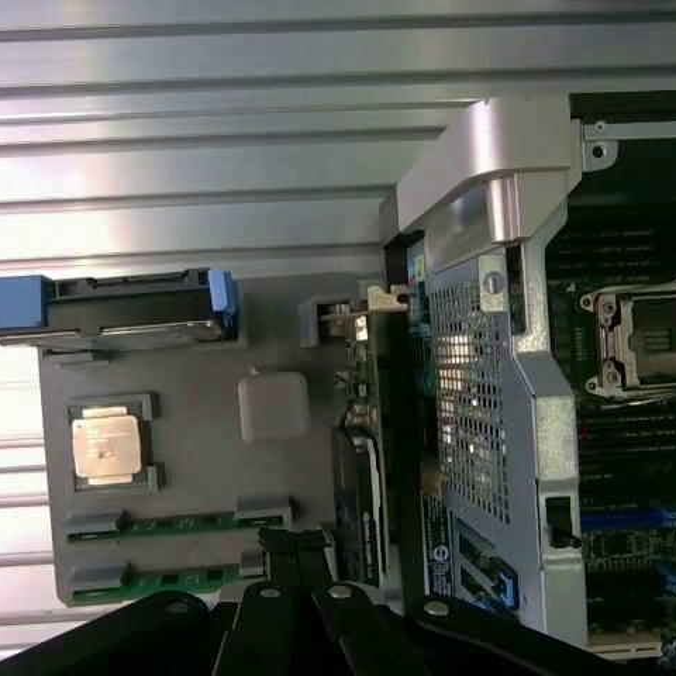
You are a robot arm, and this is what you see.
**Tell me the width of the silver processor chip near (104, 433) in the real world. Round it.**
4 centimetres

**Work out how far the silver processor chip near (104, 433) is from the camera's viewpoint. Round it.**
35 centimetres

